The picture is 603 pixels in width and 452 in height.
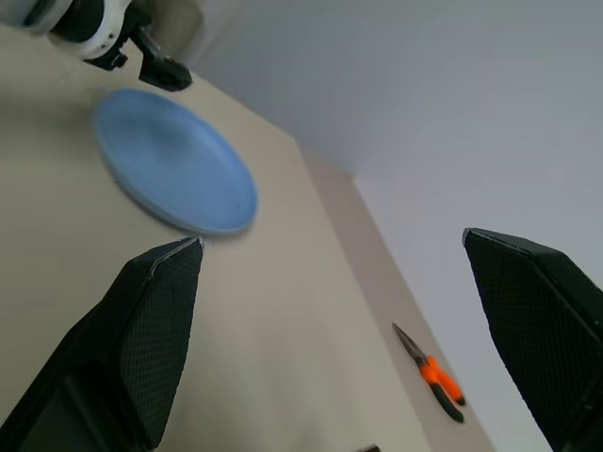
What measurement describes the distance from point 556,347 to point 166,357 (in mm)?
74

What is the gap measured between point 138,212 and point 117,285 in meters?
0.269

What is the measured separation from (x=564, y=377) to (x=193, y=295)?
0.081 meters

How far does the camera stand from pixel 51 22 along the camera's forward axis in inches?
9.29

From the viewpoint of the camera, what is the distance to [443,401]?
49.3cm

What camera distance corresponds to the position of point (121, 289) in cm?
6.8

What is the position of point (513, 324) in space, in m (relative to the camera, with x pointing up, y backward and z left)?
(-0.022, -0.079, -0.047)

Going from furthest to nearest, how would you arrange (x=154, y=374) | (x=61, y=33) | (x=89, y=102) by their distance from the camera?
(x=89, y=102)
(x=61, y=33)
(x=154, y=374)

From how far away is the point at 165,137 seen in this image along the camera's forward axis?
1.354 ft

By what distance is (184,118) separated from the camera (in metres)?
0.458

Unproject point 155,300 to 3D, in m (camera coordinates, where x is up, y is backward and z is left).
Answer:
(-0.014, -0.070, 0.027)

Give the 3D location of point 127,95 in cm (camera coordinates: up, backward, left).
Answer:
(13.7, -39.2, 17.9)

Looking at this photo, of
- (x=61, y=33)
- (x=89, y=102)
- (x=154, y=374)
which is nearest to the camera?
(x=154, y=374)

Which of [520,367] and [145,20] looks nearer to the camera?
[520,367]

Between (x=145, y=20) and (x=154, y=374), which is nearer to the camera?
(x=154, y=374)

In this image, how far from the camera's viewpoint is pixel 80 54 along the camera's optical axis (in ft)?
0.895

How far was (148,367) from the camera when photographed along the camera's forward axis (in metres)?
0.067

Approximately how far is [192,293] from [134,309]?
32 mm

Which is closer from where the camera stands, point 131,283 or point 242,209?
point 131,283

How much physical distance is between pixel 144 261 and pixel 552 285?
7.9 cm

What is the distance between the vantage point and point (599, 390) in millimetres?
58

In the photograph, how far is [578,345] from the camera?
62 millimetres
